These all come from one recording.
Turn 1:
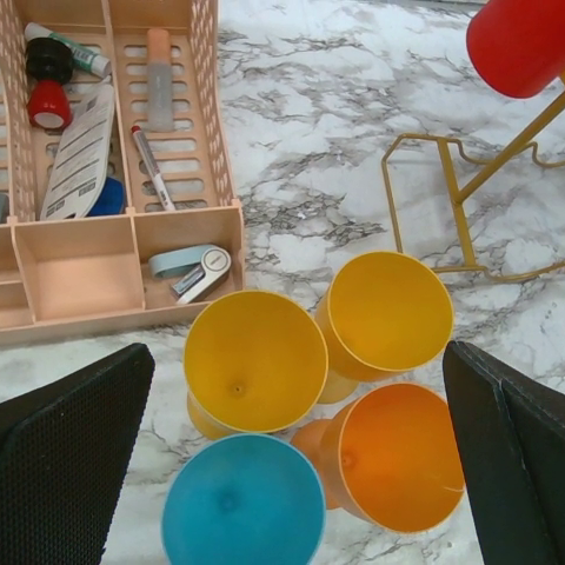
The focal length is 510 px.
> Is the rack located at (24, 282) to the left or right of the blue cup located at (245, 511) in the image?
left
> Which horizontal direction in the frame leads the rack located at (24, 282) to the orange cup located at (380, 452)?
right
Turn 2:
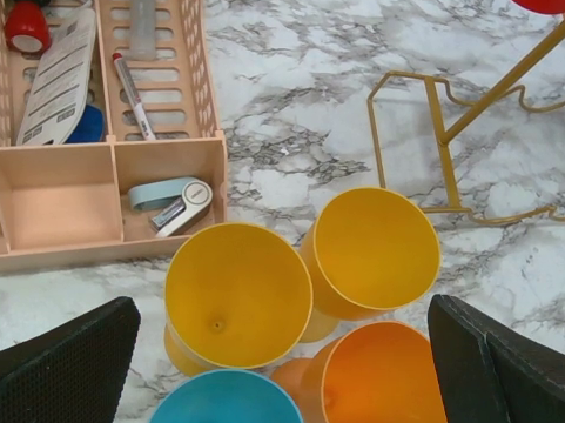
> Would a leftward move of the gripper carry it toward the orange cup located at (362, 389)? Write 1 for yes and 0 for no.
0
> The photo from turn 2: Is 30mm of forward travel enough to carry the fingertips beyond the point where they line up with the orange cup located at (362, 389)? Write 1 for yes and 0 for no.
0
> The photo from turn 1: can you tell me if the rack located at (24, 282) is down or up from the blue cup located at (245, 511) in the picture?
up
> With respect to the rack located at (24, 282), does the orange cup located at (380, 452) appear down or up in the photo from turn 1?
down
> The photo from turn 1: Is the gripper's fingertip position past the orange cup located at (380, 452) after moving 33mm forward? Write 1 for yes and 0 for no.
0
